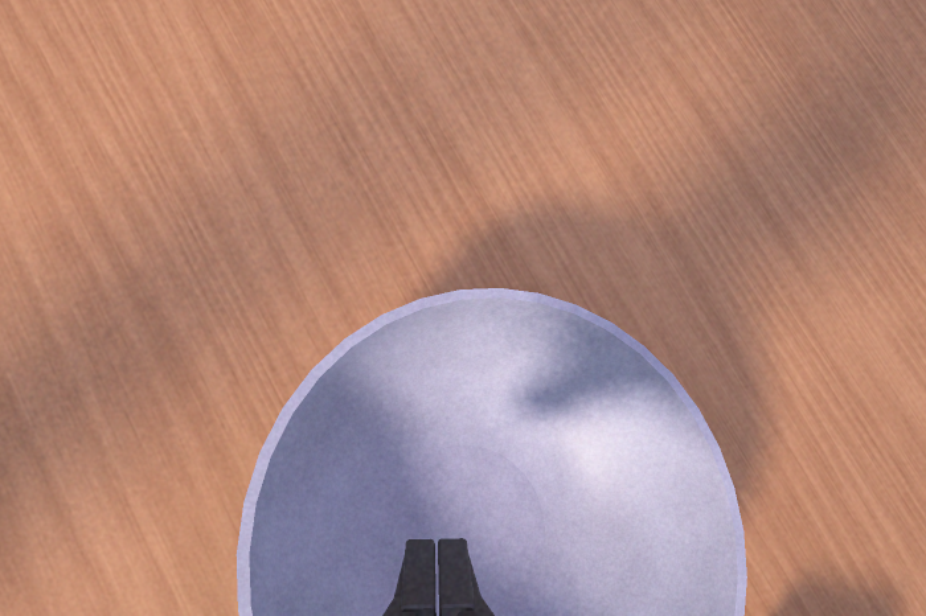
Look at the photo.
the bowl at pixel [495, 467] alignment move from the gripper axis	right: 21 millimetres, up: 3 millimetres
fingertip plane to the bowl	61 millimetres
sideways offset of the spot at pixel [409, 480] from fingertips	left: 9 millimetres
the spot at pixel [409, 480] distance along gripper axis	53 millimetres
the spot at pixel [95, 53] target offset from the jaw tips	left: 124 millimetres, up: 149 millimetres, forward: 87 millimetres
